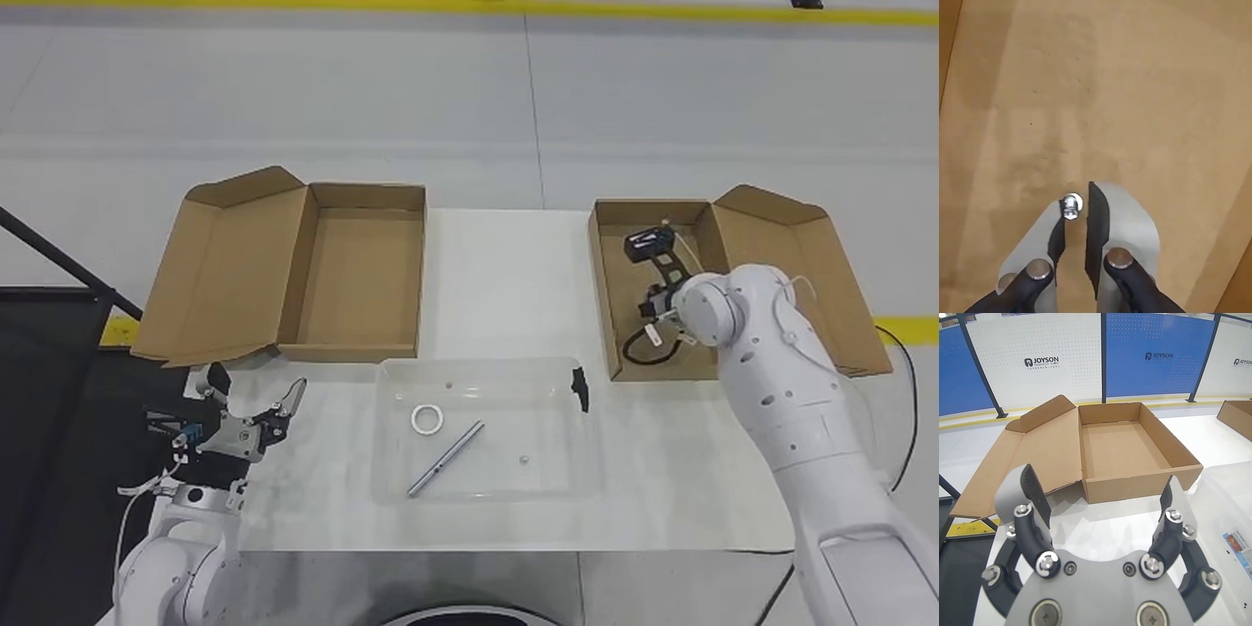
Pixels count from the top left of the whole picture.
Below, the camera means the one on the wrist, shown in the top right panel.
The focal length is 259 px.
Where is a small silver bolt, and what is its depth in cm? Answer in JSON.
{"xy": [1071, 205], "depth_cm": 14.2}
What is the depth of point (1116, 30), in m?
0.126
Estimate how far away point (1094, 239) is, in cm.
10.4
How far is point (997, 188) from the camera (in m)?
0.138
